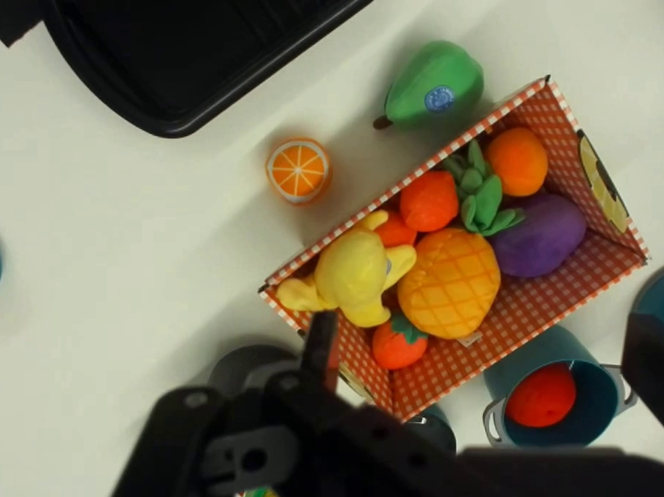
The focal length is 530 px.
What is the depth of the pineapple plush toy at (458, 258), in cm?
44.4
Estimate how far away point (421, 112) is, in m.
0.417
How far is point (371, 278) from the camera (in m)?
0.402
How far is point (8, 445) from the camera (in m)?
0.553
